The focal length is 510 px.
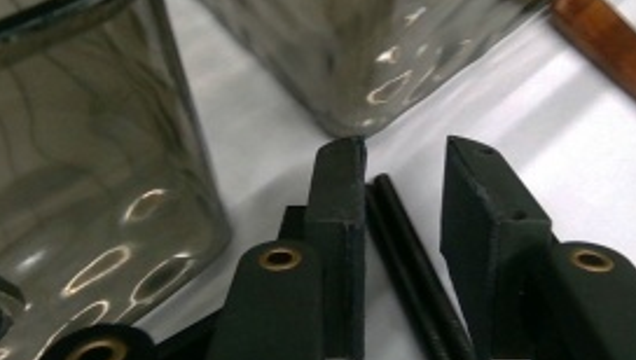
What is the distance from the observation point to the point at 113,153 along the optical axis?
2.53 inches

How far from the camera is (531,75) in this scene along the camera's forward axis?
5.39 inches

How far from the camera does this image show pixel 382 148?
0.128 m

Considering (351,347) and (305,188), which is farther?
(305,188)

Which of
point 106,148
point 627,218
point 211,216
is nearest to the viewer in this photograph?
point 106,148

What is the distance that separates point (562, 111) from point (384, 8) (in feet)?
0.236

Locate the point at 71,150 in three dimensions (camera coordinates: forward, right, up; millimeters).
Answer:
(59, -27, 3)

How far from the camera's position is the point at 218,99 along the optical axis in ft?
0.437

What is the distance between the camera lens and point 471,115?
0.433 feet

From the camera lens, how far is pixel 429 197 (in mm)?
122

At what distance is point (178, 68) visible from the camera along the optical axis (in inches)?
2.49

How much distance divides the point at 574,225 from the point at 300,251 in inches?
3.17

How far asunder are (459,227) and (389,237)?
33 millimetres

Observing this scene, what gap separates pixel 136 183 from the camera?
0.073 meters

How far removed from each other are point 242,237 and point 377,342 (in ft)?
0.125

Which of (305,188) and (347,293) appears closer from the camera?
(347,293)

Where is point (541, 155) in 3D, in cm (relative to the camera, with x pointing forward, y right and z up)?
(12.6, 5.8, 0.6)

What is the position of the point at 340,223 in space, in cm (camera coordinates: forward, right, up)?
(7.2, 0.3, -0.6)

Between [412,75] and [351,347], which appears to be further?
[412,75]

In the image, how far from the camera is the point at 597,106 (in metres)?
0.132

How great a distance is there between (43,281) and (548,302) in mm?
69

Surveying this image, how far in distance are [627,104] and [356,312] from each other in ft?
0.351

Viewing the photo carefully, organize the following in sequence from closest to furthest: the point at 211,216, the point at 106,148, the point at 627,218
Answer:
the point at 106,148 → the point at 211,216 → the point at 627,218
